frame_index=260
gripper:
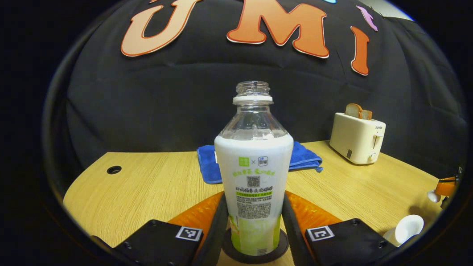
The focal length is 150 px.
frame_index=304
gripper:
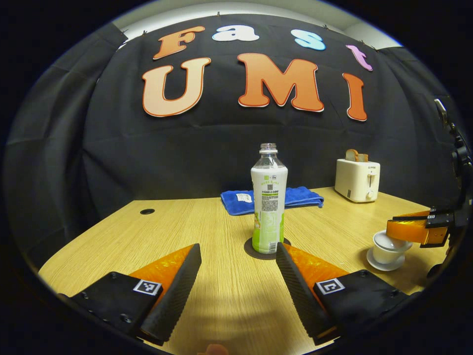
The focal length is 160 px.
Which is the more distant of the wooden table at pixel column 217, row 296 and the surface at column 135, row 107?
The surface at column 135, row 107
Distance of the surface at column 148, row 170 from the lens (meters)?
About 0.595 m
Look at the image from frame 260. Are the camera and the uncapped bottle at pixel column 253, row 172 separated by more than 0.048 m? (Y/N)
Y
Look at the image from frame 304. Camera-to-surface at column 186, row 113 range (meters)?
About 0.558 m
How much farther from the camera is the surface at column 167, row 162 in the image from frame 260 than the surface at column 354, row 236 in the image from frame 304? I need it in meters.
0.130 m
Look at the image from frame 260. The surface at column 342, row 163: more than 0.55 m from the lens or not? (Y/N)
N
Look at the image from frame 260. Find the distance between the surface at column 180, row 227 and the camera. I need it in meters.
About 0.068 m
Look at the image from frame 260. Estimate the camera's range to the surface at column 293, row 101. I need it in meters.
About 0.467 m
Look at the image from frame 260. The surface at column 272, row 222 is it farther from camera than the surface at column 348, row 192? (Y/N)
N
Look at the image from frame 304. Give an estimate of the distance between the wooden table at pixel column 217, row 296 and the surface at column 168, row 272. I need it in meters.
About 0.151 m
